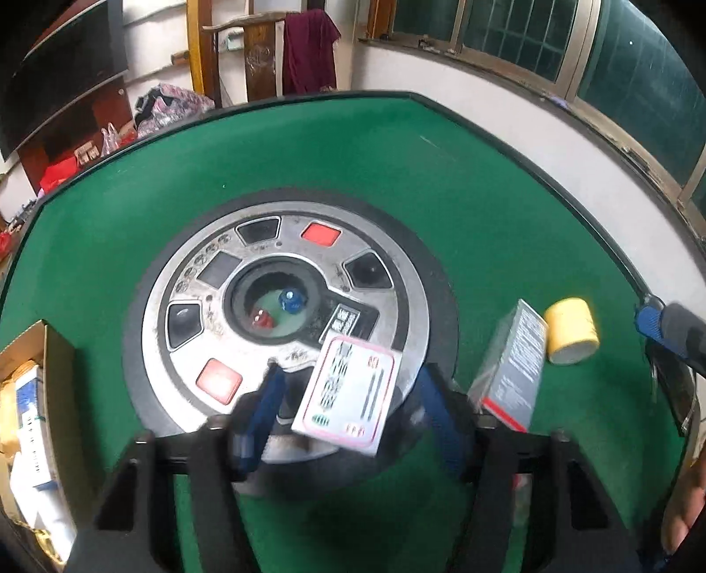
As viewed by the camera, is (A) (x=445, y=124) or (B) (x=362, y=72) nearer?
(A) (x=445, y=124)

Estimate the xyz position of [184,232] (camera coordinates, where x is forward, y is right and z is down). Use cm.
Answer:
(19.4, -14.3, -5.5)

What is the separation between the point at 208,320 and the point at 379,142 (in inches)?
11.56

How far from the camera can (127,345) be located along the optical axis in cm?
13.5

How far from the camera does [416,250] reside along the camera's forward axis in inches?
7.98

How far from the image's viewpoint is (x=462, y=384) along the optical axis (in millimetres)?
147

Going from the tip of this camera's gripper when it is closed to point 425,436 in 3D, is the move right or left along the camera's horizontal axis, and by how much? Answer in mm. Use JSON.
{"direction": "right", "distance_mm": 39}

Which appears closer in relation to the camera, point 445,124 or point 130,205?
point 130,205

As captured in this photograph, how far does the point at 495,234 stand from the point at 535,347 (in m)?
0.139

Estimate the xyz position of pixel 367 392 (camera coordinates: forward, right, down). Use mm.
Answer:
(105, 6, 38)

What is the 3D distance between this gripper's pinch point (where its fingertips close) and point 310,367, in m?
0.027

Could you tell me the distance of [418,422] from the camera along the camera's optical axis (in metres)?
0.133

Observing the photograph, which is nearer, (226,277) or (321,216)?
(226,277)

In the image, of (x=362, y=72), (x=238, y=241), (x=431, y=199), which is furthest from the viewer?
(x=362, y=72)

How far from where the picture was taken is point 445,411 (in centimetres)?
8.1

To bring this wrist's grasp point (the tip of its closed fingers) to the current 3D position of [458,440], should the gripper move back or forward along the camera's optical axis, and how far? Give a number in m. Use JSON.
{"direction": "back", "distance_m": 0.063}

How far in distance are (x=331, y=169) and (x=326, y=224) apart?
9.2 centimetres

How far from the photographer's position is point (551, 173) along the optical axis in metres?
0.812

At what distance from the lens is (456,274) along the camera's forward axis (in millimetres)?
194

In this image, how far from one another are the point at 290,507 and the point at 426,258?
0.613 feet

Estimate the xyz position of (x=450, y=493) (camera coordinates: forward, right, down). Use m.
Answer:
(0.110, 0.053, 0.105)

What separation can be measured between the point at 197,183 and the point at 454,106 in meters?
1.361

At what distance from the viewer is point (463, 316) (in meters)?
0.173

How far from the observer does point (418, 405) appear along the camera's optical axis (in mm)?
138

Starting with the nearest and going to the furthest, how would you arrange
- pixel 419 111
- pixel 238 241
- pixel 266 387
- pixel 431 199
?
pixel 266 387 < pixel 238 241 < pixel 431 199 < pixel 419 111

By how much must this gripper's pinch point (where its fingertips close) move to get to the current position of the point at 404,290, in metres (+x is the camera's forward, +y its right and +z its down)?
(0.049, 0.035, -0.039)

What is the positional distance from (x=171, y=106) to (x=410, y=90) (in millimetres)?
1389
